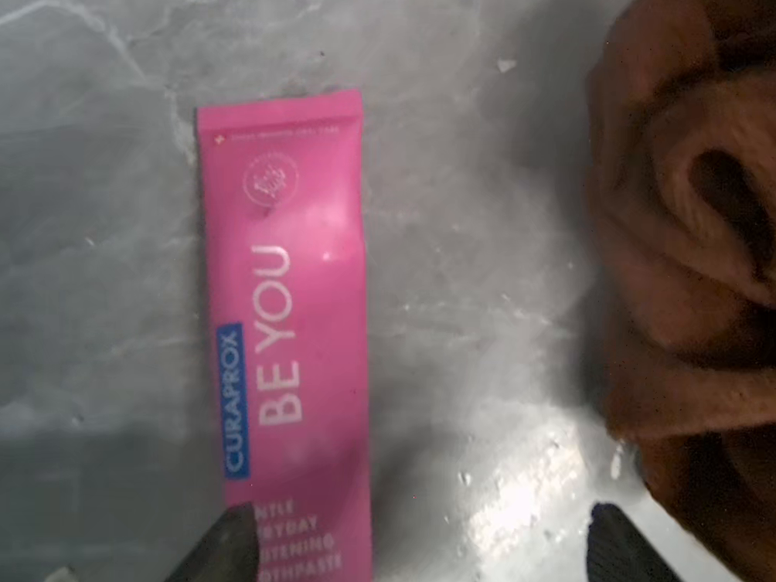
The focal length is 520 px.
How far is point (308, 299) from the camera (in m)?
0.123
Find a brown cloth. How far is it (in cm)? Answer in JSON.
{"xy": [751, 103], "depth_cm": 9.7}
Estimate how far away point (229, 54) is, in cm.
14.9
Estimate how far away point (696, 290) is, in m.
0.118
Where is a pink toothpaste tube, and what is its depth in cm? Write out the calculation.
Location: (282, 151)
Endpoints: (217, 397), (366, 394)
Size in the image = √((366 - 217)² + (397 - 394)²) = 149 px
True size ≈ 3.4 cm
Depth = focal length × true size / size in the image = 520 × 3.4 / 149 = 11.9 cm
